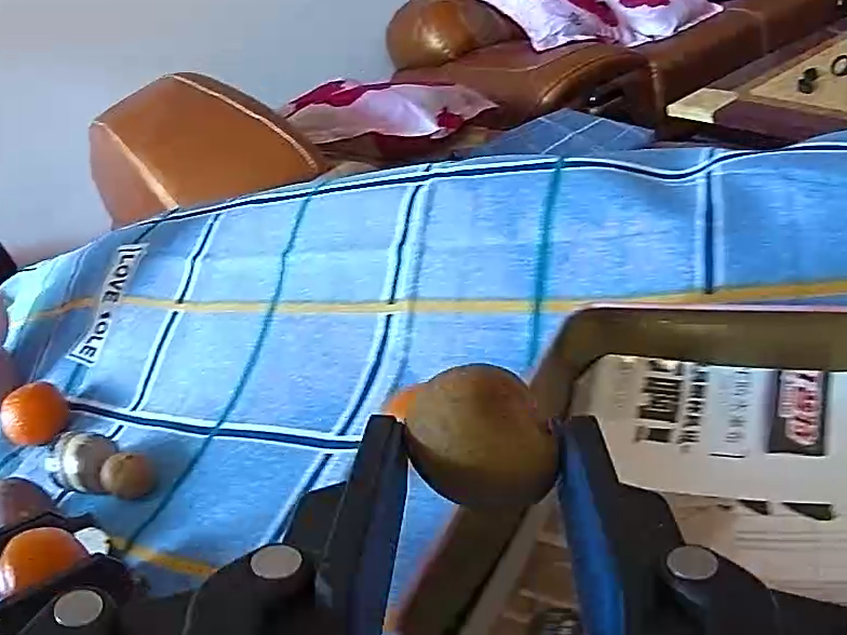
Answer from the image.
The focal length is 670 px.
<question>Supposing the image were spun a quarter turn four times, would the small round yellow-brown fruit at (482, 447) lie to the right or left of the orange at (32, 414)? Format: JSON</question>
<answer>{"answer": "right"}</answer>
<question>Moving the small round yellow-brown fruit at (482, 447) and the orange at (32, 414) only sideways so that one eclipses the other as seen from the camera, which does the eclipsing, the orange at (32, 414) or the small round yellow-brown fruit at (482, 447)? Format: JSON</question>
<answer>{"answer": "the small round yellow-brown fruit"}</answer>
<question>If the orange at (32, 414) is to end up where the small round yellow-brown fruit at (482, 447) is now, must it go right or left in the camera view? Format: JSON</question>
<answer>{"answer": "right"}</answer>
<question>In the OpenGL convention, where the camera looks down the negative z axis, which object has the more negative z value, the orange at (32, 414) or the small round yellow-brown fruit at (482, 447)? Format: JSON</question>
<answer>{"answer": "the orange"}</answer>
